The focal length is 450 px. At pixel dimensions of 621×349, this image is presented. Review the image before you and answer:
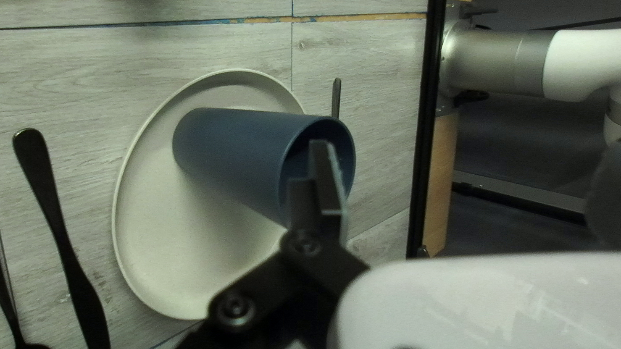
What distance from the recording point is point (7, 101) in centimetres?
29.6

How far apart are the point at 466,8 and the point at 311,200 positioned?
0.727 metres

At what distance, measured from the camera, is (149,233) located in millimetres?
406

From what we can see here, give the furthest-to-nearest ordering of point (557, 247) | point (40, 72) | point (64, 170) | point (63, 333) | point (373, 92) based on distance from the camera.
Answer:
point (557, 247), point (373, 92), point (63, 333), point (64, 170), point (40, 72)

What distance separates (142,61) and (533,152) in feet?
2.877

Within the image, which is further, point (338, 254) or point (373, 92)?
point (373, 92)

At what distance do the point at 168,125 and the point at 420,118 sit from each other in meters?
0.463

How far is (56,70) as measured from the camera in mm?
315

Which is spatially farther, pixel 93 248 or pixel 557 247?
pixel 557 247

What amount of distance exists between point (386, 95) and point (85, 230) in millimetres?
445

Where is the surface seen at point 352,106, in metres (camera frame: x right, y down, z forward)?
(0.054, -0.090, 0.601)

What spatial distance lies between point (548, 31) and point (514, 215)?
1.504ft

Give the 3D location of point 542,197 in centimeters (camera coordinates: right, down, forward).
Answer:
(47.7, 4.7, 98.9)

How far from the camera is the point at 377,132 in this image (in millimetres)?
662

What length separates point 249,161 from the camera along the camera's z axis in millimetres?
321

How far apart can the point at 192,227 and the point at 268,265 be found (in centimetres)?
34.6

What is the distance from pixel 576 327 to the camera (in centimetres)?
7.7

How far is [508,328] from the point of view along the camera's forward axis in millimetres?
76

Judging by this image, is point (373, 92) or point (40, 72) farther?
point (373, 92)

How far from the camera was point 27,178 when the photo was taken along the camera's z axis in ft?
1.040

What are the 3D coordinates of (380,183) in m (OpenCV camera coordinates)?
(0.104, 0.013, 0.700)

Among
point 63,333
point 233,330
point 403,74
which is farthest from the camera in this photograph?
point 403,74

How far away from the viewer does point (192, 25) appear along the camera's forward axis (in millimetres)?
392
